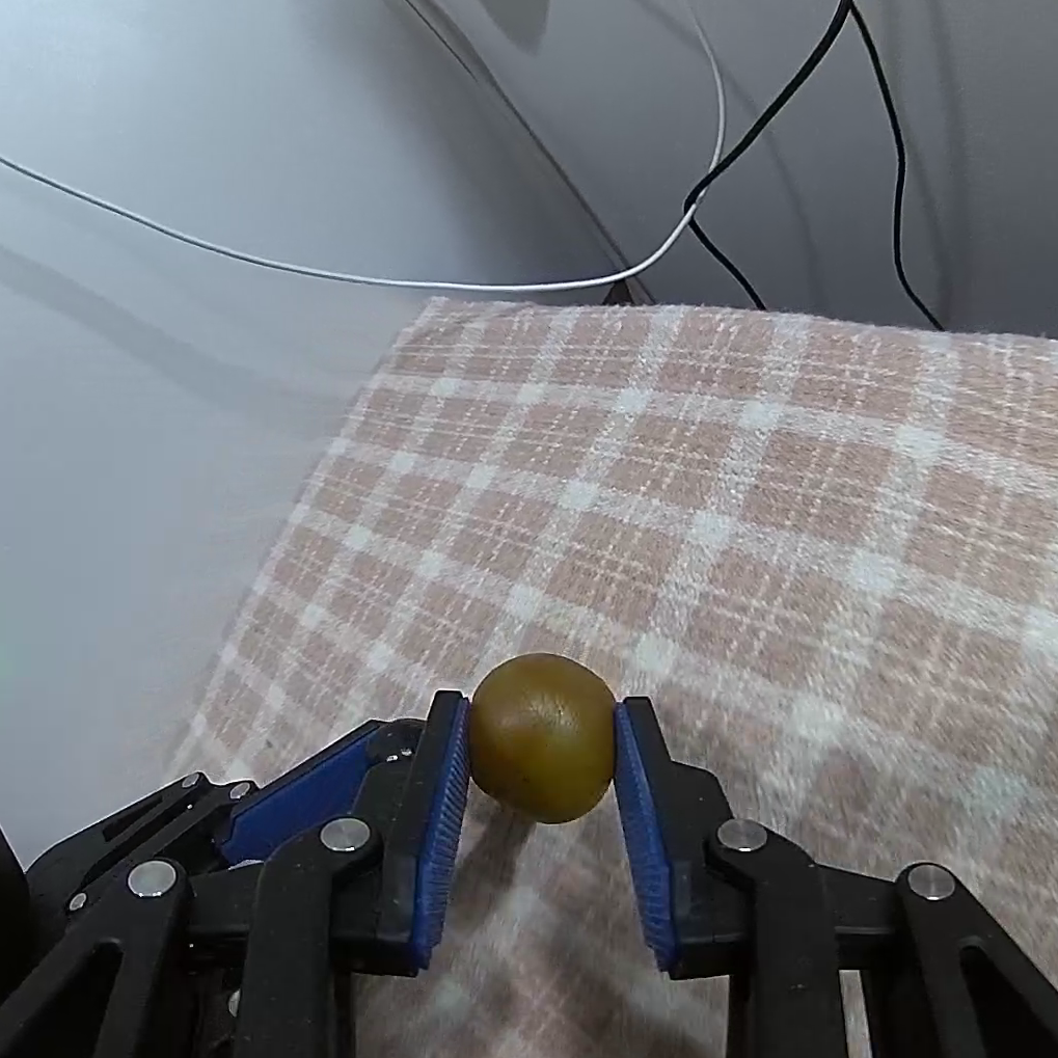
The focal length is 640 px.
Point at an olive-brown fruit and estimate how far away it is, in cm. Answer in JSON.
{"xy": [543, 719], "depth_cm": 12.4}
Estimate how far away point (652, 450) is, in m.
0.200
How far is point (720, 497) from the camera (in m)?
0.179
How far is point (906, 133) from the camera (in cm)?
22.5
